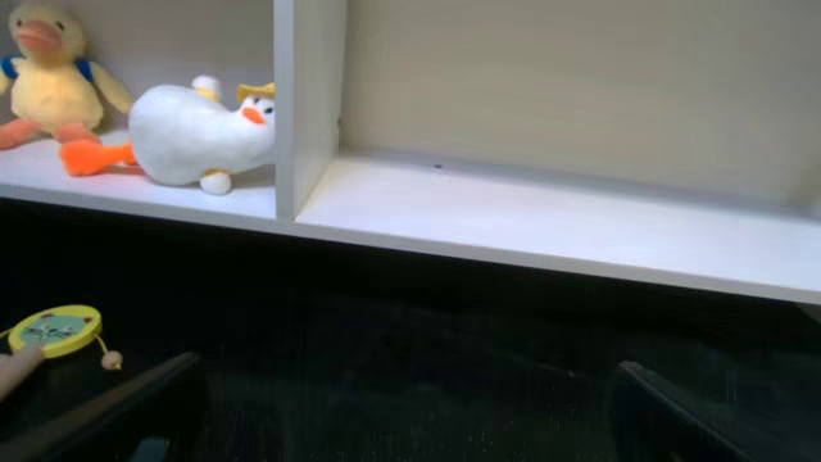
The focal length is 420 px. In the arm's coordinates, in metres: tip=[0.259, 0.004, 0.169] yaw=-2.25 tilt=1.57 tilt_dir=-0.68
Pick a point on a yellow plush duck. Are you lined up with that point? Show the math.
Yellow plush duck: at (55, 102)
Spot straight below the gripper: below the picture
Offset right in the picture ≈ -0.314 m
Offset up in the picture ≈ 0.303 m
Picture right, in the arm's axes = (cos(yaw), sin(yaw)) = (cos(-2.25), sin(-2.25)) = (-0.628, -0.778)
Picture up, in the arm's axes = (-sin(yaw), cos(yaw)) = (0.778, -0.628)
Move = offset right × picture right + offset up × picture up = -0.314 × (-0.628, -0.778) + 0.303 × (0.778, -0.628) = (0.433, 0.054) m
Target = tip + move = (0.259, 0.004) + (0.433, 0.054) = (0.692, 0.058) m
Length of the move = √(0.433² + 0.054²) = 0.436 m
Lined up (within 0.02 m)? 0.436 ≥ 0.02, so no
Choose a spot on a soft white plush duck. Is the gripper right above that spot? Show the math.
Soft white plush duck: at (198, 141)
Spot straight below the gripper: below the picture
Offset right in the picture ≈ -0.155 m
Offset up in the picture ≈ 0.229 m
Picture right, in the arm's axes = (cos(yaw), sin(yaw)) = (cos(-2.25), sin(-2.25)) = (-0.628, -0.778)
Picture up, in the arm's axes = (-sin(yaw), cos(yaw)) = (0.778, -0.628)
Move = offset right × picture right + offset up × picture up = -0.155 × (-0.628, -0.778) + 0.229 × (0.778, -0.628) = (0.276, -0.023) m
Target = tip + move = (0.259, 0.004) + (0.276, -0.023) = (0.535, -0.019) m
Length of the move = √(0.276² + (-0.023)²) = 0.277 m
Lined up (within 0.02 m)? 0.277 ≥ 0.02, so no
